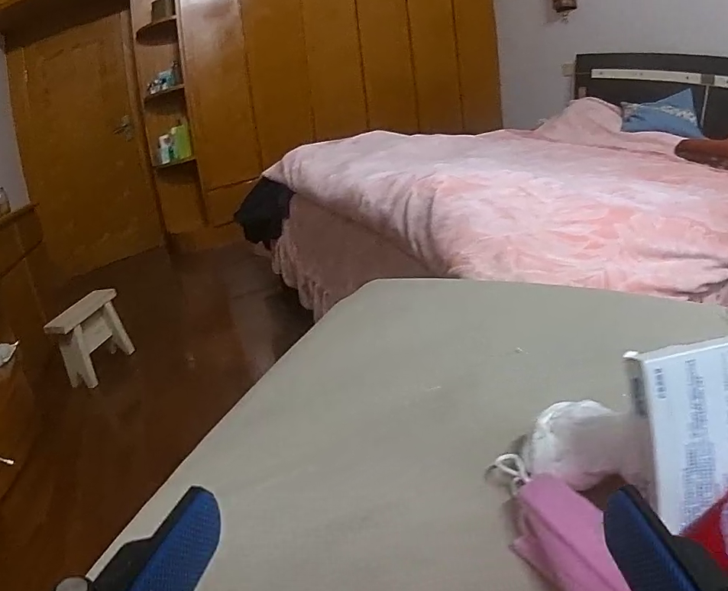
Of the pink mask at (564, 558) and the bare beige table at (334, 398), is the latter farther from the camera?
Yes.
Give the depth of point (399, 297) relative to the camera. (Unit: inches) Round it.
19 inches.
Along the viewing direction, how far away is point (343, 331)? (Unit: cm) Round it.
44 centimeters.
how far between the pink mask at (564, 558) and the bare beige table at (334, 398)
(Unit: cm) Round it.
21 centimeters.
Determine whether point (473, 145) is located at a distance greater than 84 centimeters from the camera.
Yes.
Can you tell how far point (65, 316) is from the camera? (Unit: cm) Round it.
148 centimeters.
